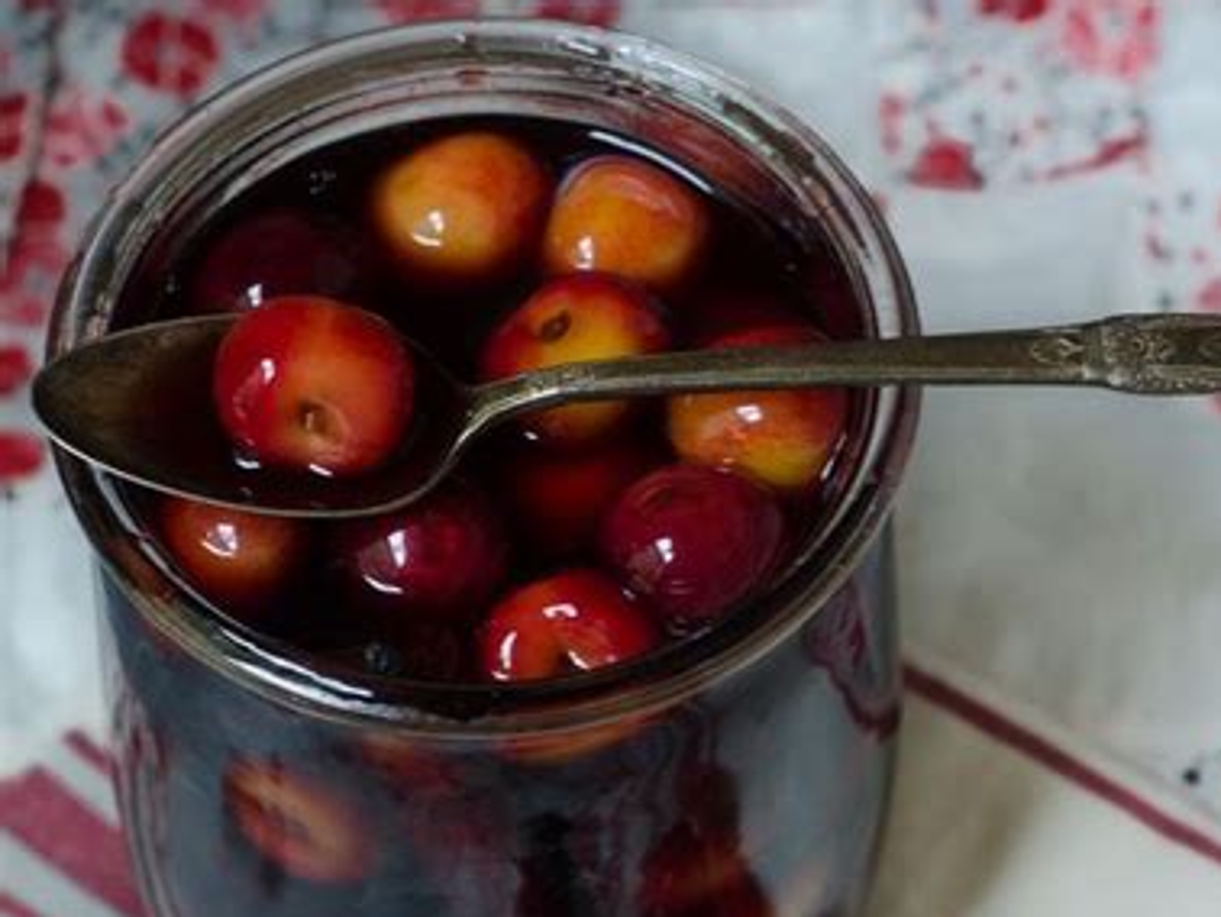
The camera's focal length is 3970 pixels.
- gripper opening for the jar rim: 10.2 centimetres.
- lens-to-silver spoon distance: 46.1 centimetres.
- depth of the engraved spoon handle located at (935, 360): 45.9 centimetres.
